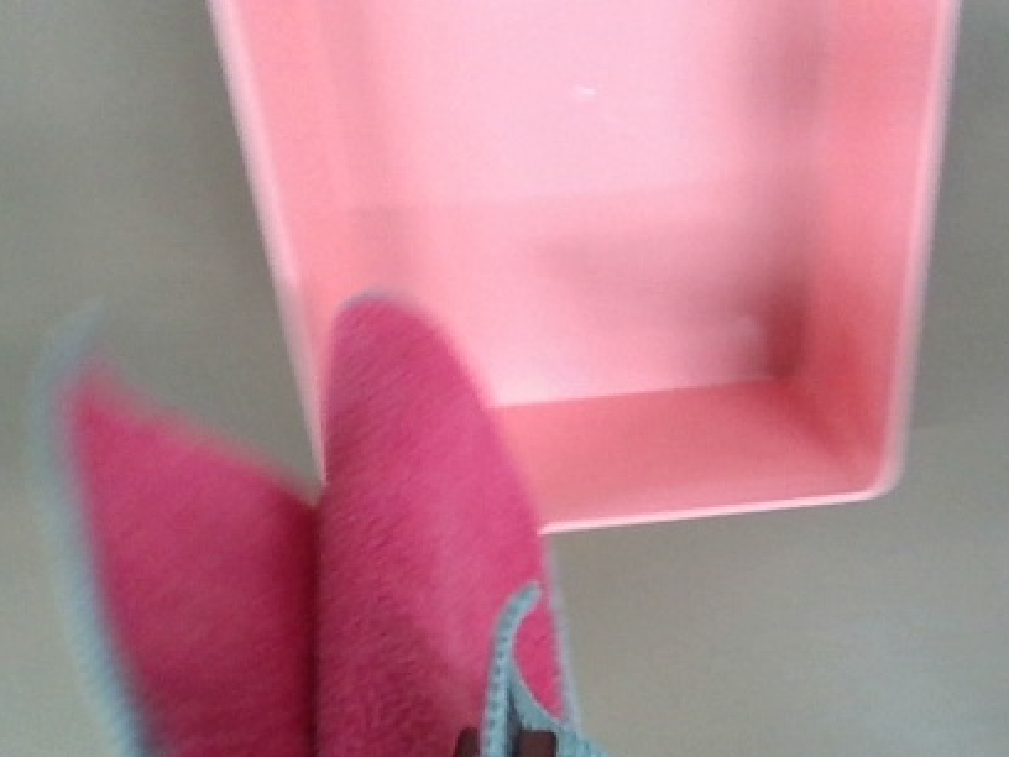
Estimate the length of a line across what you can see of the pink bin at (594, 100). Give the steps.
Real size ~ 24.9 cm
Edge pixels: (253, 185), (936, 185)
Apparent size = 936 - 253 = 683 px
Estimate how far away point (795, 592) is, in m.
0.589
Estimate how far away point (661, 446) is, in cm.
46.8
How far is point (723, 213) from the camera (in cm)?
46.3
